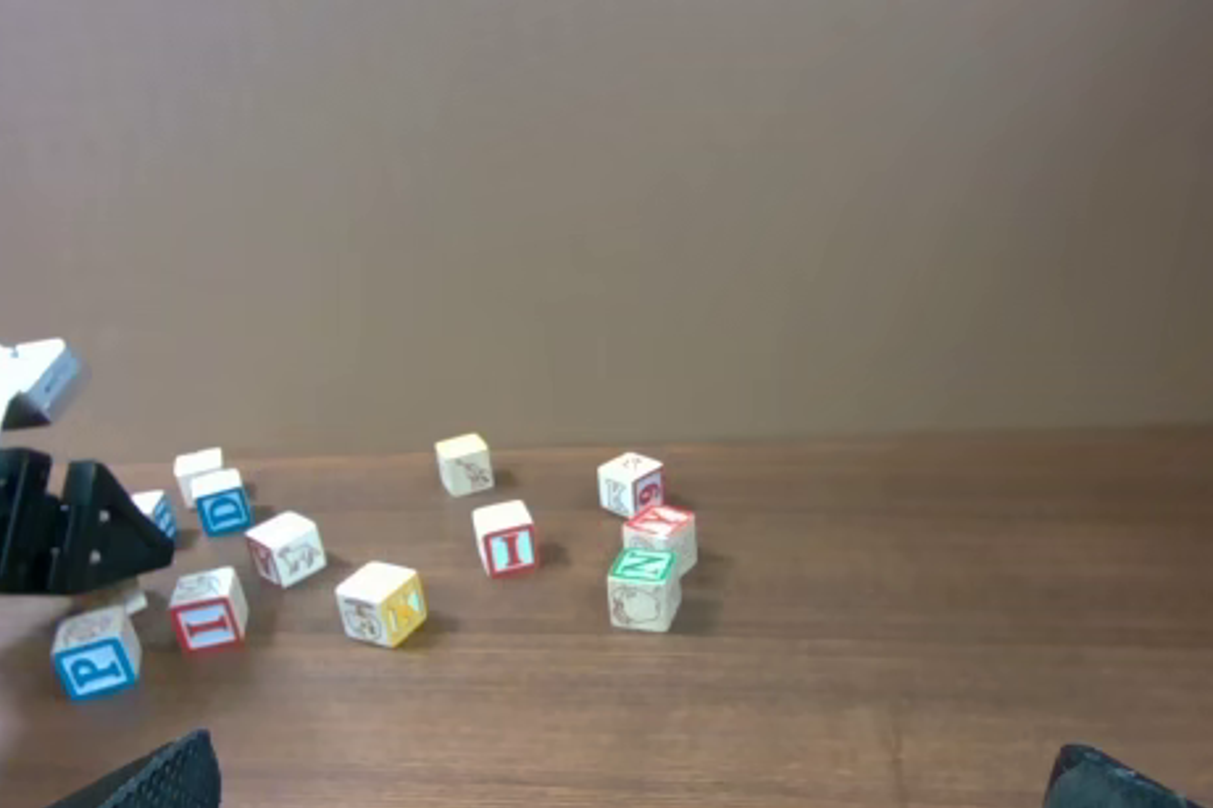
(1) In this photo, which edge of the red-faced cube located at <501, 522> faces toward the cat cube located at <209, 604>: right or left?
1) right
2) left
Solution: 2)
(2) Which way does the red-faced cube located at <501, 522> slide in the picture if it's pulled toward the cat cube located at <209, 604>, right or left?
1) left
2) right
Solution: 1)
